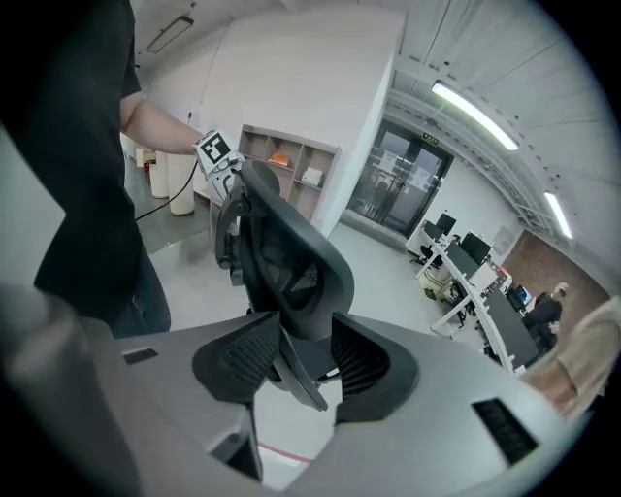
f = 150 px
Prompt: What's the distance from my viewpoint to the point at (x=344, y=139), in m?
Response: Approx. 0.947 m

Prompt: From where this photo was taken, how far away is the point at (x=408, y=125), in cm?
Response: Approx. 220.0 cm

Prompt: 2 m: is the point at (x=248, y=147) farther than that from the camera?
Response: No

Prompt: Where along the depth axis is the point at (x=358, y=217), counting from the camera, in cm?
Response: Approx. 374.6 cm

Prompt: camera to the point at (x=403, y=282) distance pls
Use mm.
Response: Approx. 2323 mm

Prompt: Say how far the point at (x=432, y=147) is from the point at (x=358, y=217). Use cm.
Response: Approx. 253.2 cm

